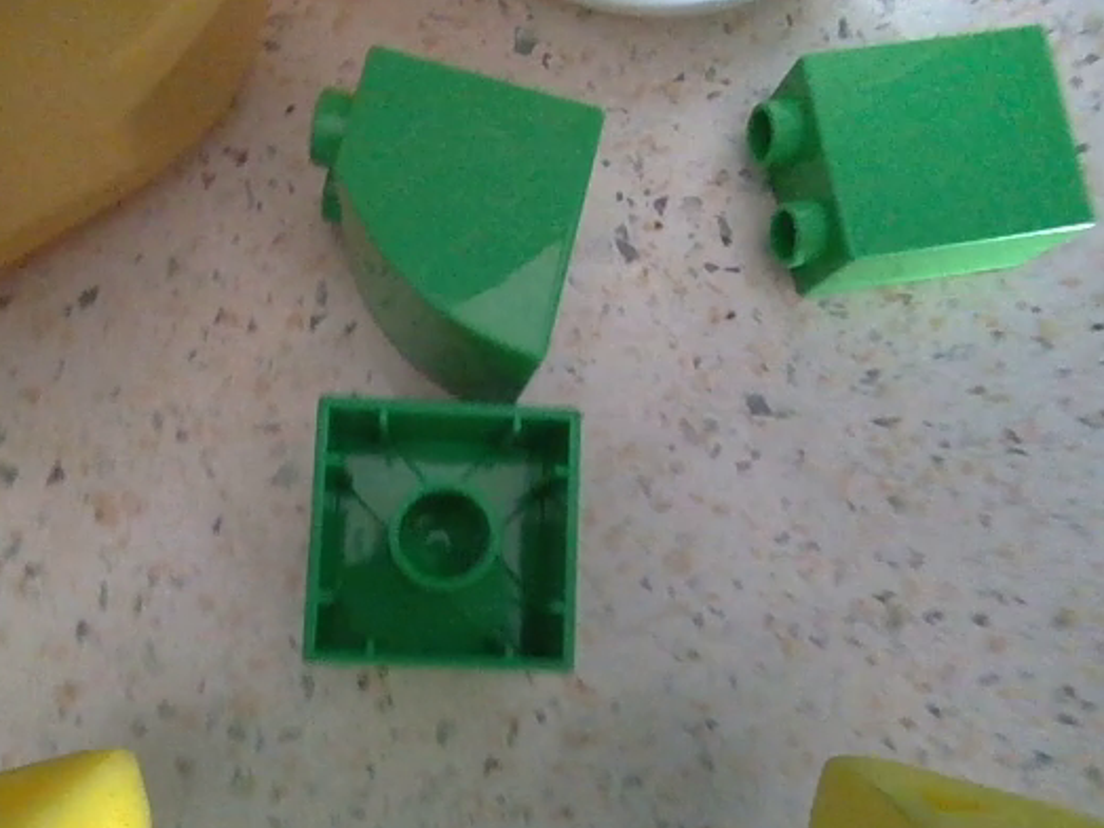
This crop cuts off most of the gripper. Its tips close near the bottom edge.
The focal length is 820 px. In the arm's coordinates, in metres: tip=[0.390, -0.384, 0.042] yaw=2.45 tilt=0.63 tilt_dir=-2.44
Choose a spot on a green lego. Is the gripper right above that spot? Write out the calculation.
Green lego: at (919, 159)
Where the gripper would land: (457, 761)
Error right in the image ≈ 0.063 m
Error up in the image ≈ 0.084 m
Image right, in the arm's axes = (cos(yaw), sin(yaw)) = (cos(2.45), sin(2.45)) = (-0.770, 0.638)
Image up, in the arm's axes = (-sin(yaw), cos(yaw)) = (-0.638, -0.770)
Move = error right × image right + error up × image up = 0.063 × (-0.770, 0.638) + 0.084 × (-0.638, -0.770) = (-0.102, -0.024) m
Goal = tip + move = (0.390, -0.384) + (-0.102, -0.024) = (0.288, -0.408) m
Length of the move = √((-0.102)² + (-0.024)²) = 0.105 m
Lined up (within 0.02 m)? 0.105 ≥ 0.02, so no
